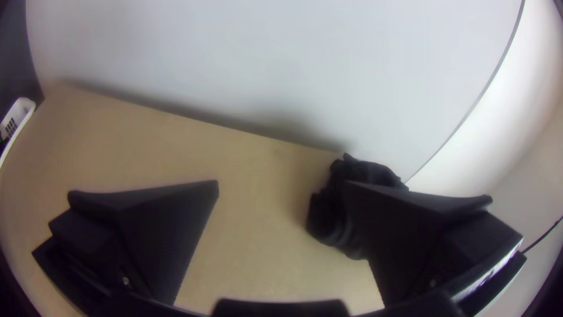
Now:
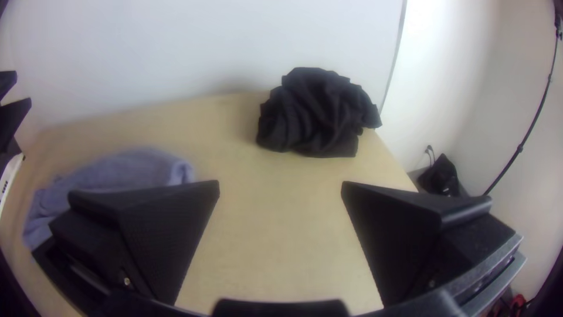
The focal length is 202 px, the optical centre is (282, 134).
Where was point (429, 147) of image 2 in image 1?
hidden
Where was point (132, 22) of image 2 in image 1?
[195, 7]
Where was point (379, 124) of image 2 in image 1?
hidden
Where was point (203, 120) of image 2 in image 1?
[255, 172]
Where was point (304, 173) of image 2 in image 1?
[336, 270]
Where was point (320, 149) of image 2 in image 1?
[358, 256]
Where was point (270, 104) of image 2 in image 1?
[332, 196]
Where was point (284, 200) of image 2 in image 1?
[315, 292]
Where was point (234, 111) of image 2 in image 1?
[288, 172]
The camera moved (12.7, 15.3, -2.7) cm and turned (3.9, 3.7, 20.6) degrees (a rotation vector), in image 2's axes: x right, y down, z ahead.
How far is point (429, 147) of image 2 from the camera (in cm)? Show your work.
Match in image 1: hidden, so can't triangulate
Estimated depth ~ 107.2 cm
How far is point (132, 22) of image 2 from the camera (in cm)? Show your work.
Match in image 1: (195, 7)
Lens distortion: too large to triangulate
Estimated depth ~ 40.3 cm
